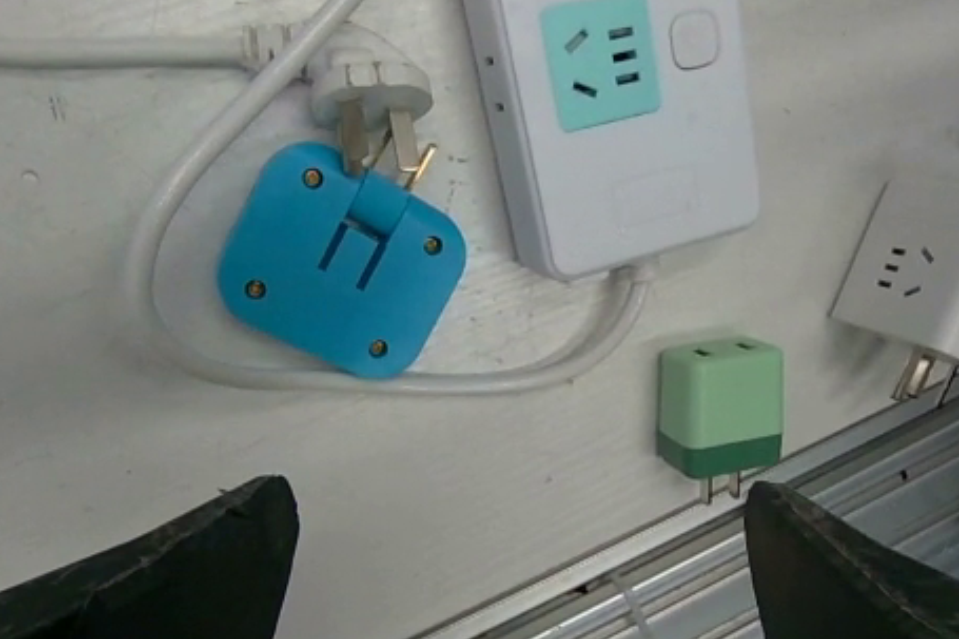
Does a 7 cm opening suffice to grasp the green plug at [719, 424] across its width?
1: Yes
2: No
1: Yes
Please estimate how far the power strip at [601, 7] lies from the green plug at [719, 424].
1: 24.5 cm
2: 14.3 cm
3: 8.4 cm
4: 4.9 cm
2: 14.3 cm
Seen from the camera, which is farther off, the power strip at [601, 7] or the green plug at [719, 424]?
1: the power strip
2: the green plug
2: the green plug
